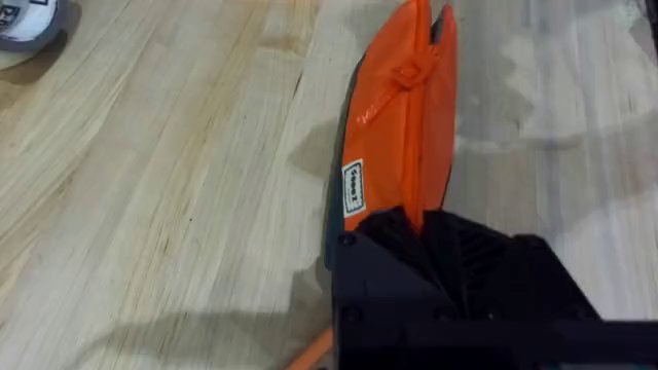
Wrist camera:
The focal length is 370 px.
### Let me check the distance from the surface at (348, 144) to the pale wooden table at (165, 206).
About 0.143 m apart.

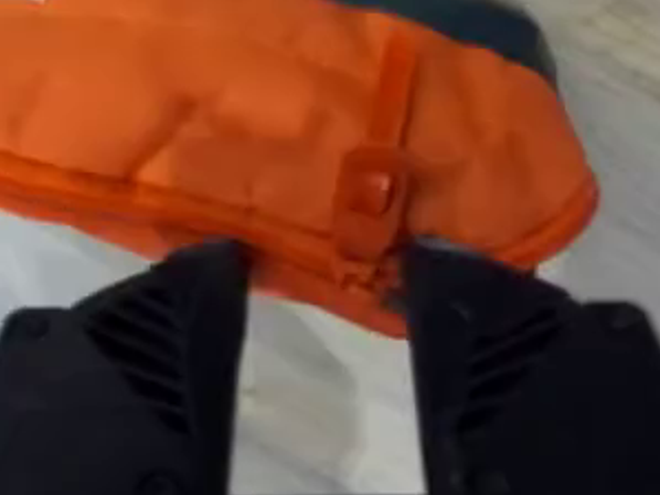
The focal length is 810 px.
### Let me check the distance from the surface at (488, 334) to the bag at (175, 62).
About 0.108 m apart.

